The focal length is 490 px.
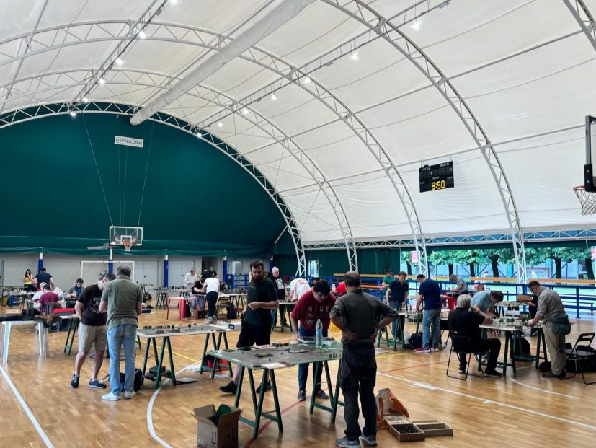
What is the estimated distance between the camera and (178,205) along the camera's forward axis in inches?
943

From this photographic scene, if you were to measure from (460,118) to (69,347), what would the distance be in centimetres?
1256

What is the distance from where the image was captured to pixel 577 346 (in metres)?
8.15

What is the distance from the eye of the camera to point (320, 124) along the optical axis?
19.5m

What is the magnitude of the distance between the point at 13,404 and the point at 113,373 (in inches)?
46.3

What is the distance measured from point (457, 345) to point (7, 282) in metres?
20.9

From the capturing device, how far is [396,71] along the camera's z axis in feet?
49.5

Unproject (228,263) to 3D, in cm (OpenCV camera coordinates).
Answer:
(-386, 220, 2724)

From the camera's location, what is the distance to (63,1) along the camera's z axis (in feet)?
36.7

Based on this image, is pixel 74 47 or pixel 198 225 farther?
pixel 198 225

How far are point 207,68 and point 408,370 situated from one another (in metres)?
10.7

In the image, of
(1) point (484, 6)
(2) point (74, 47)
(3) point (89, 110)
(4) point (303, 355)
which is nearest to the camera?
(4) point (303, 355)

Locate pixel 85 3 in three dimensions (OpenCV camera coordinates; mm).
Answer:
(-5010, -5177, 11838)

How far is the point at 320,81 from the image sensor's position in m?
17.0

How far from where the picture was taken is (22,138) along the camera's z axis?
1967 cm

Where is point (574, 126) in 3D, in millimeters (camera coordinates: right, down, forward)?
(7865, -2768, 13971)

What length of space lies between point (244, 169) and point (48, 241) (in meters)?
9.48

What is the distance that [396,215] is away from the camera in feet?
68.6

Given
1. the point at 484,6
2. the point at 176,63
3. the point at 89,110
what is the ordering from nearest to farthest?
the point at 484,6 < the point at 176,63 < the point at 89,110

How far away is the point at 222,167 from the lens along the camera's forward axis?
24.1 meters

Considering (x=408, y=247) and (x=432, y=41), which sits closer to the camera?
(x=432, y=41)

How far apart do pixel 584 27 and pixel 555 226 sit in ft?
23.0

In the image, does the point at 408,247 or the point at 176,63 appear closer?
the point at 176,63
